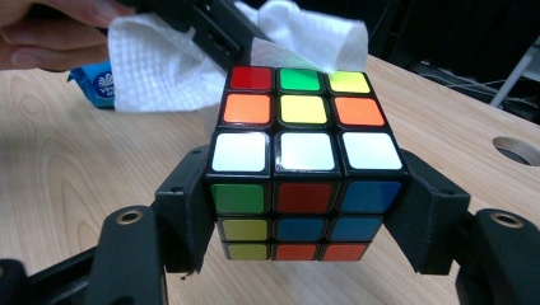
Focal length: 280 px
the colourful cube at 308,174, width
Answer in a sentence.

It measures about 5.5 cm.

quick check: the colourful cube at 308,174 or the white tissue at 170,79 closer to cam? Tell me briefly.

Going with the colourful cube.

